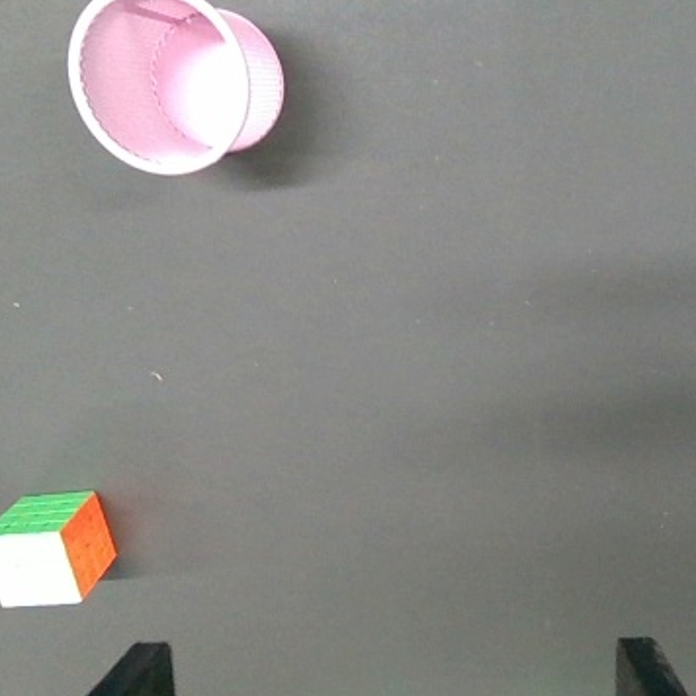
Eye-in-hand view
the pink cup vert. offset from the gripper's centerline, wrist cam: Up: 23.6 cm
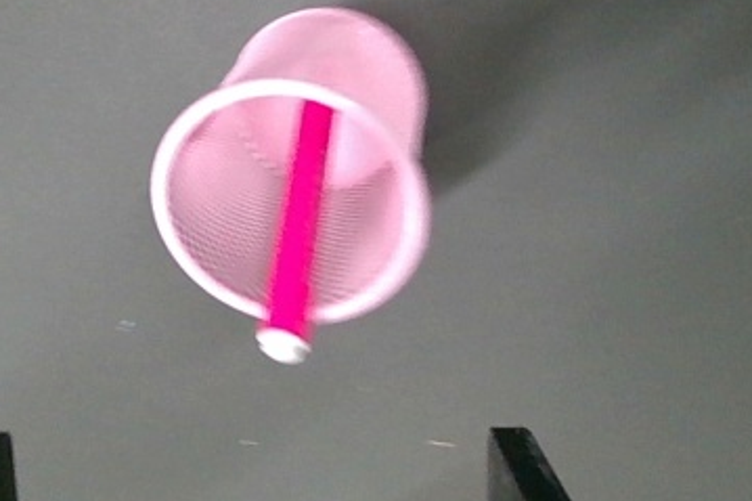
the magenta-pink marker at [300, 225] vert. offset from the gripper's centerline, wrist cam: Up: 3.6 cm
